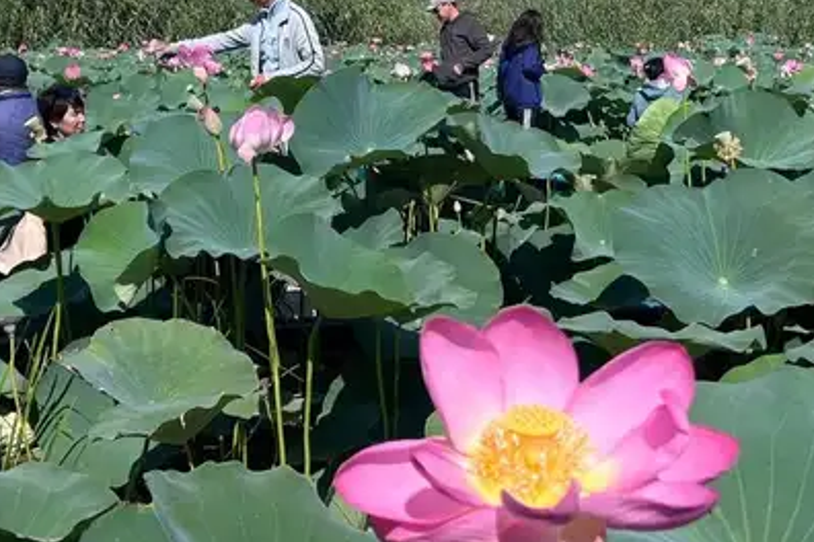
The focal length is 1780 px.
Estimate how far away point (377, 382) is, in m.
4.20
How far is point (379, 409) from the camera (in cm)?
407.6
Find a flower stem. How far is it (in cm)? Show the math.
Pixel: (270, 325)
Opposite edges: (253, 167), (284, 465)
Apparent span = √((284 - 253)² + (465 - 167)²) = 300 px
Actual span ≈ 62.0 cm
Distance from the camera = focal length · actual span / apparent span = 1780 · 62.0 / 300 = 367.9 cm
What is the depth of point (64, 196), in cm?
455.8
